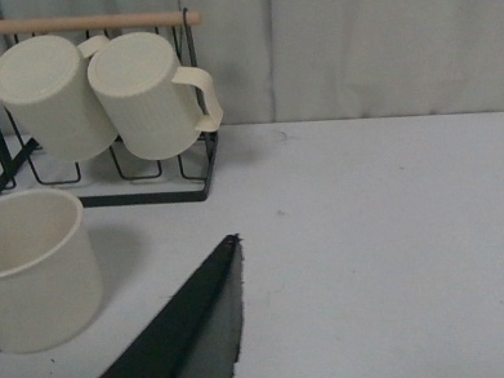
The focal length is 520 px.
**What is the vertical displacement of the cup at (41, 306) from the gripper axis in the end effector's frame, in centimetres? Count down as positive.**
+21.2

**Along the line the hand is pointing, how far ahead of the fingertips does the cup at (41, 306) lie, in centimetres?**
16.2

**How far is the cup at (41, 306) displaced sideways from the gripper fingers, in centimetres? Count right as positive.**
-19.3

